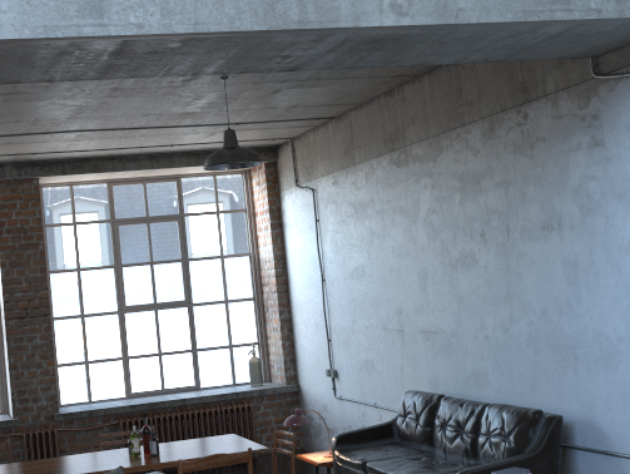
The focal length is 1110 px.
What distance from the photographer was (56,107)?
9806 millimetres

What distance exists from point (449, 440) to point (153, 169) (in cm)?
611

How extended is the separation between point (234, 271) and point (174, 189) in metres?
1.36

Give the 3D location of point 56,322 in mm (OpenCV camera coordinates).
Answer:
(-3317, 1105, 14104)

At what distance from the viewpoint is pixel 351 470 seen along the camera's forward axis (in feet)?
32.2

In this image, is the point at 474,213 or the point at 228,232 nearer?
the point at 474,213

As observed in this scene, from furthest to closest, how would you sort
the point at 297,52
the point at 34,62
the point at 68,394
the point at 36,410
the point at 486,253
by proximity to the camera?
the point at 68,394 > the point at 36,410 > the point at 486,253 > the point at 297,52 > the point at 34,62

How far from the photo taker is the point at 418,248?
34.3 feet

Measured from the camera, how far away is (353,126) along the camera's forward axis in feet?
38.5

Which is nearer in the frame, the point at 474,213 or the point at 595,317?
the point at 595,317

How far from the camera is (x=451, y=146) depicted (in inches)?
380

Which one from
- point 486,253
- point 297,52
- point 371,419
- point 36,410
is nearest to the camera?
point 297,52

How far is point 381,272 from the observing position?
11.4 metres

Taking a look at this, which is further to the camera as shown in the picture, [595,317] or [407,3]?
[595,317]

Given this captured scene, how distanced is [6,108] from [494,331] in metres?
4.59

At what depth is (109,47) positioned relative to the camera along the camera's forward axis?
5.62 metres

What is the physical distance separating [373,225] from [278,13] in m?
5.91

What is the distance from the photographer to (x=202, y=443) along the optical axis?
909 cm

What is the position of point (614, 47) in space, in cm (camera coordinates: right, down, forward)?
(190, -121, 721)

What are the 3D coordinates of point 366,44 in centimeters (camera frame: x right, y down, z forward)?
(29, -108, 627)

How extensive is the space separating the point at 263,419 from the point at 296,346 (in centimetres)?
101

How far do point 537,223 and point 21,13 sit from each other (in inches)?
178

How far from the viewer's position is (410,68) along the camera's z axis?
9.80m
